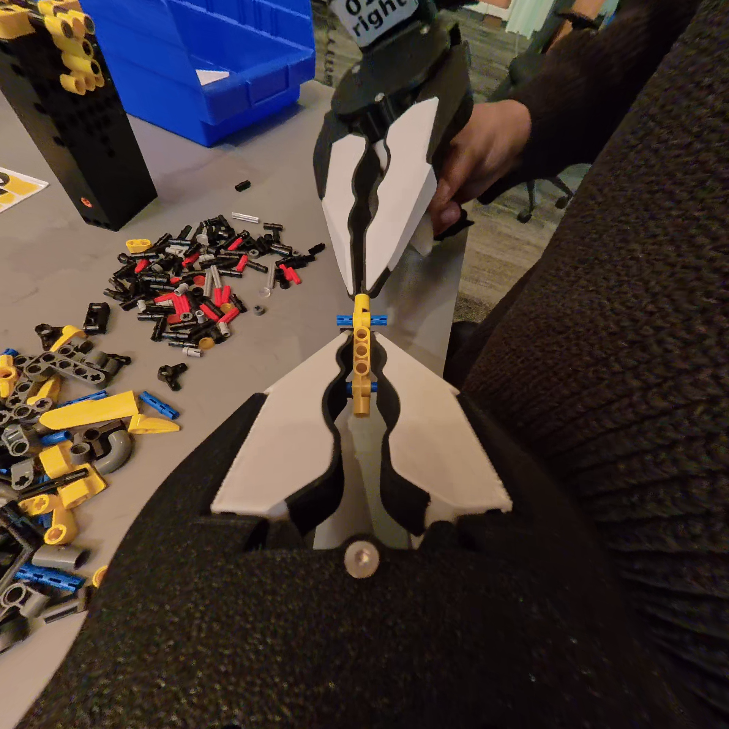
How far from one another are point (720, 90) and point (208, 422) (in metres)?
0.24

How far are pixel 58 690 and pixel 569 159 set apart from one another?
382 mm

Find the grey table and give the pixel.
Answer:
[244,394]

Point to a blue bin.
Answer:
(205, 71)

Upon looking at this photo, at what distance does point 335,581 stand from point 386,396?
2.35 inches

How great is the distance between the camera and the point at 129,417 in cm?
16.4

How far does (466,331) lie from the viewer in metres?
0.33

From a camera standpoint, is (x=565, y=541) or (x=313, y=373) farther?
(x=313, y=373)

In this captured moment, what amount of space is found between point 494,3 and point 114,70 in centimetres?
140.7

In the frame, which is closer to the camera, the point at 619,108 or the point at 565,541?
the point at 565,541

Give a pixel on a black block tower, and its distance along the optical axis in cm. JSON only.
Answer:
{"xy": [74, 130], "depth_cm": 18.7}

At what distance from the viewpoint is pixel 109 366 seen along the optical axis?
171 mm

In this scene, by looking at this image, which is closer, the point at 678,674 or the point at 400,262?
the point at 678,674

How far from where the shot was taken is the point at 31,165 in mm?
257

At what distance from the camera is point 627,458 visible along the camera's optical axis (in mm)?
91

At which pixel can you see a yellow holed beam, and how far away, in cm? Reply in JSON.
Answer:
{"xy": [361, 357], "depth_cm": 13.4}

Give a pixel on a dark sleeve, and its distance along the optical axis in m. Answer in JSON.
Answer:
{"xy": [631, 355], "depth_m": 0.103}

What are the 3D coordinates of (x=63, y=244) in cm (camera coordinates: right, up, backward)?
(-21.6, 8.6, -22.0)

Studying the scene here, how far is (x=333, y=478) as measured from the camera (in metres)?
0.07

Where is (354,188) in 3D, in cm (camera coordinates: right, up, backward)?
(-0.5, 9.2, -16.0)

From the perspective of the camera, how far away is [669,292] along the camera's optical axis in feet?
0.32

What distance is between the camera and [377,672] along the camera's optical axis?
4.0 centimetres
